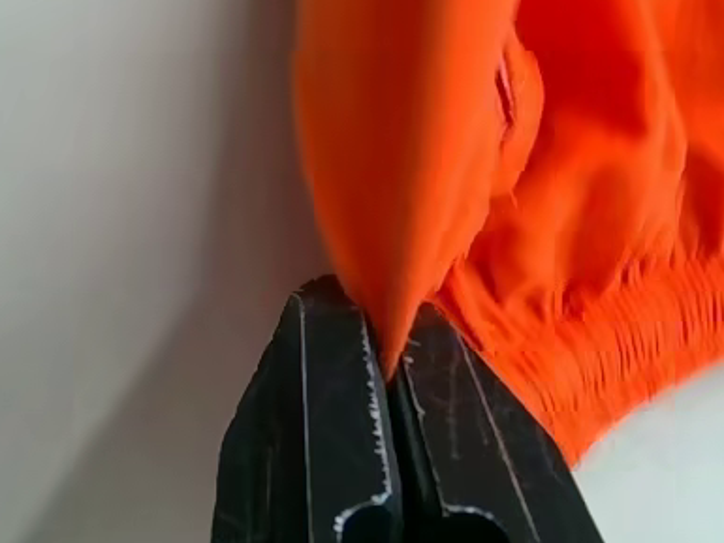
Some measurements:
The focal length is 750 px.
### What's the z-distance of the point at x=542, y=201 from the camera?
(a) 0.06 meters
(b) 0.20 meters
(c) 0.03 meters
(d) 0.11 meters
(d) 0.11 meters

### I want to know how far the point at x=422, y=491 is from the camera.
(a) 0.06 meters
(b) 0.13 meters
(a) 0.06 meters

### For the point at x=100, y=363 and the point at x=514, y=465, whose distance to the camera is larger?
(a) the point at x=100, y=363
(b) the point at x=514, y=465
(a) the point at x=100, y=363

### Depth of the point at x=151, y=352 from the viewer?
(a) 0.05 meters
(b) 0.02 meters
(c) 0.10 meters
(c) 0.10 meters

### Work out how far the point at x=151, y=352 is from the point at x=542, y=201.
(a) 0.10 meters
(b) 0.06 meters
(b) 0.06 meters

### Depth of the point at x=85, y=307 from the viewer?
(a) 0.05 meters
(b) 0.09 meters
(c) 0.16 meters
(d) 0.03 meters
(b) 0.09 meters

